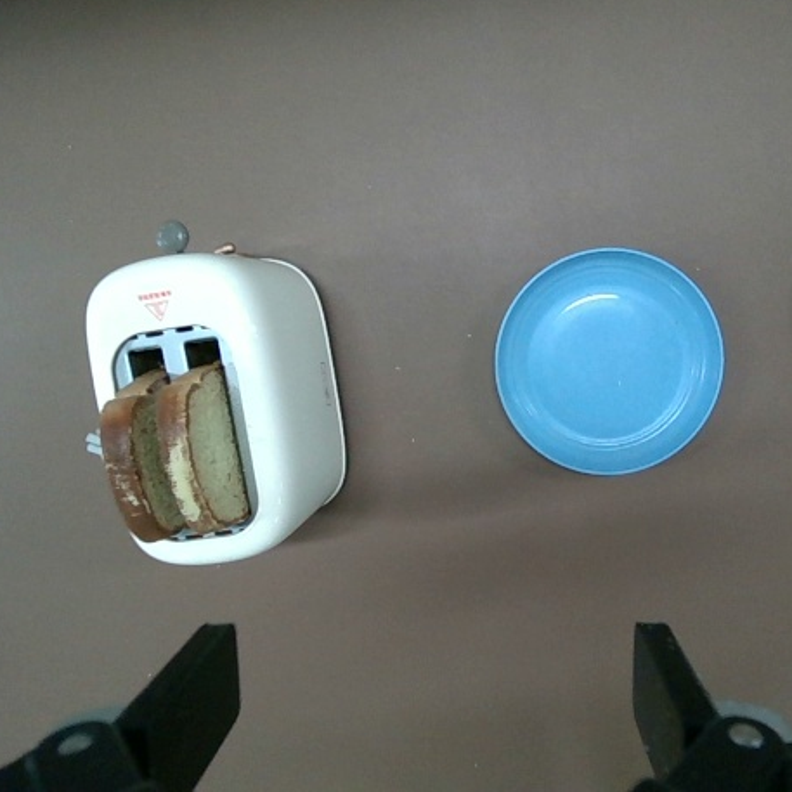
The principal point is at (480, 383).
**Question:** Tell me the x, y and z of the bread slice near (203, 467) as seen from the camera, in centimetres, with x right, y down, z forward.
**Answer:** (-17.5, 5.3, 42.3)

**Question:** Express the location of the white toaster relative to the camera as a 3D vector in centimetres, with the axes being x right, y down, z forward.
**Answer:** (-20.9, -4.7, 46.0)

